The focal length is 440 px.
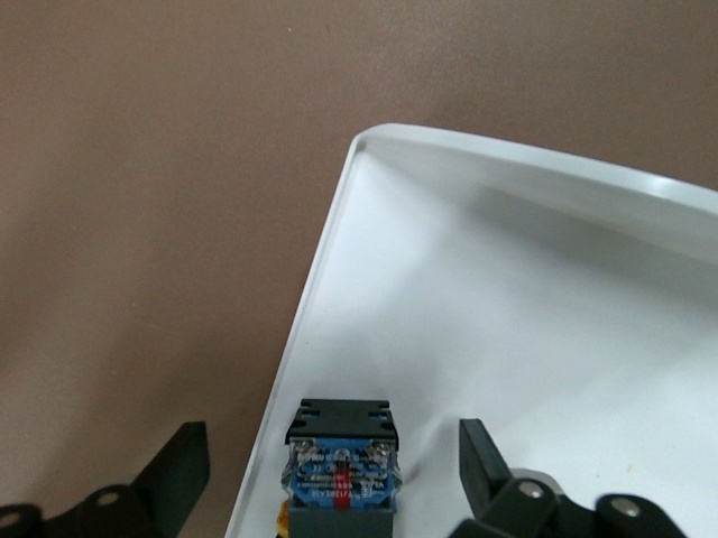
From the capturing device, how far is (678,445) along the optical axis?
0.632 feet

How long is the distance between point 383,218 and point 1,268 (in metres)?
0.20

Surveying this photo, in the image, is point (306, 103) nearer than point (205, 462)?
No

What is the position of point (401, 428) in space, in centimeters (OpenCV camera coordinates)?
(1.8, 7.3, 20.1)

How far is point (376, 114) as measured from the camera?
218mm

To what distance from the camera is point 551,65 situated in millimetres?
216

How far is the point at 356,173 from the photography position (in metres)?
0.20

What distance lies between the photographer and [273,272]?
228 mm

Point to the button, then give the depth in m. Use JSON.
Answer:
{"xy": [339, 454], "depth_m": 0.139}

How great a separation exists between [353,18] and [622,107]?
143mm

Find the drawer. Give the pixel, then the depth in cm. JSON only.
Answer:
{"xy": [505, 281], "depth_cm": 19.9}

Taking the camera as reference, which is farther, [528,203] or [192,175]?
[192,175]

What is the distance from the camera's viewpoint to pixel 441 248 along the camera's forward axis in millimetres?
200

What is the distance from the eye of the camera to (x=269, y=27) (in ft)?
0.70

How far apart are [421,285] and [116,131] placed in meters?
0.17

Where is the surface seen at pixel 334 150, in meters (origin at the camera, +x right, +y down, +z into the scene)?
(-0.014, -0.061, 0.220)

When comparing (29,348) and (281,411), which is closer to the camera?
(281,411)

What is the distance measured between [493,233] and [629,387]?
0.308ft

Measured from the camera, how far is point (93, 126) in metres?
0.22
